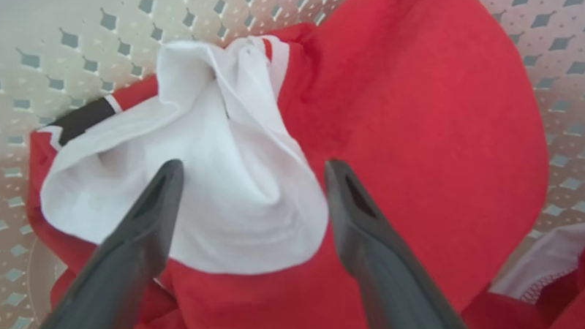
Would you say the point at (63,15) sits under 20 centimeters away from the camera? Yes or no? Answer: yes
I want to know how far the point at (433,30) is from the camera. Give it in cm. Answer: Depth: 14.7 centimeters.
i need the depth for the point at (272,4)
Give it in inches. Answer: 6.2 inches, roughly.
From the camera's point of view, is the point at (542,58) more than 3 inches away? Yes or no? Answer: yes
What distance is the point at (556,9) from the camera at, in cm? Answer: Roughly 15.3 centimeters from the viewpoint.
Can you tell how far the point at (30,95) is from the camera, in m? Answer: 0.115 meters from the camera.
